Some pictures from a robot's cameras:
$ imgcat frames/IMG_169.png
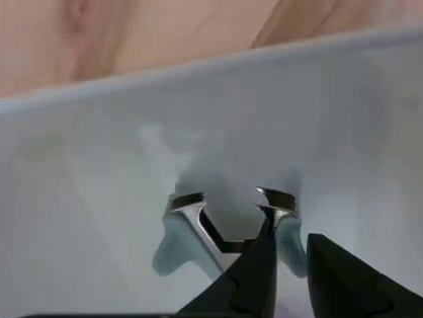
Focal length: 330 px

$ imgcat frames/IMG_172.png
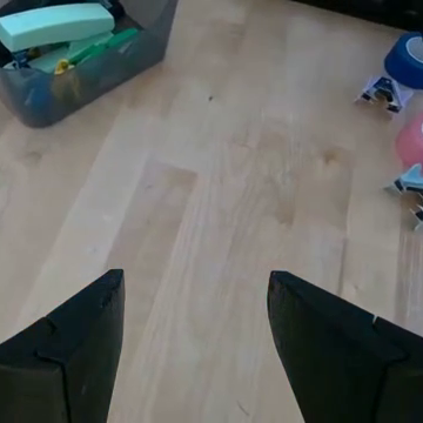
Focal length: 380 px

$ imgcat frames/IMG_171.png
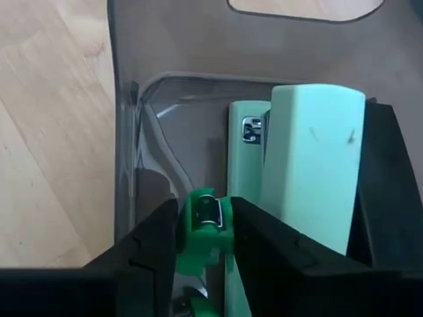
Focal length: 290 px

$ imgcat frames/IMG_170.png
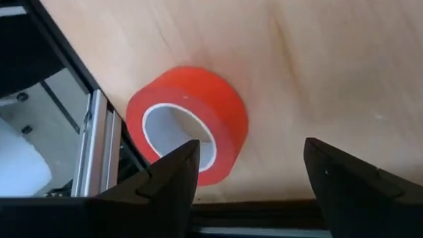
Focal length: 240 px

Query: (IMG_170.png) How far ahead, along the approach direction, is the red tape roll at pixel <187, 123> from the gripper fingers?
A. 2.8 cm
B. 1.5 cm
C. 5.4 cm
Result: A
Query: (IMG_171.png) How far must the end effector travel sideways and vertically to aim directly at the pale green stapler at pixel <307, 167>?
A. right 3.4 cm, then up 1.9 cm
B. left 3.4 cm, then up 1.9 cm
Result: A
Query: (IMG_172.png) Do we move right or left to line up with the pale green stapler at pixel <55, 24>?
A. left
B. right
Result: A
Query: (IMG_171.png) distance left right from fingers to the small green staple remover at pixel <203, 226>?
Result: Left 0.2 cm.
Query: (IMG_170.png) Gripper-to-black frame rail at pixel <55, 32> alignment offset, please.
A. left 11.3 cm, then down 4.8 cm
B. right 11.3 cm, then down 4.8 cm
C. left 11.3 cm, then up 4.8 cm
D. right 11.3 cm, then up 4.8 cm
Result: C
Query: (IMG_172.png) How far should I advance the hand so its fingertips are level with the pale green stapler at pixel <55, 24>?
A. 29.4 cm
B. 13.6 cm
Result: A
